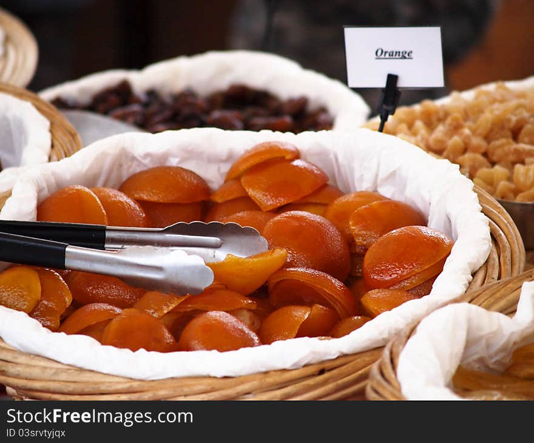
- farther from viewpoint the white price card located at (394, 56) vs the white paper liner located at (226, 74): The white paper liner.
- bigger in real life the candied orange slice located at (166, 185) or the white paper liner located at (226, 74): The white paper liner.
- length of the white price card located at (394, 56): 8.4 centimetres.
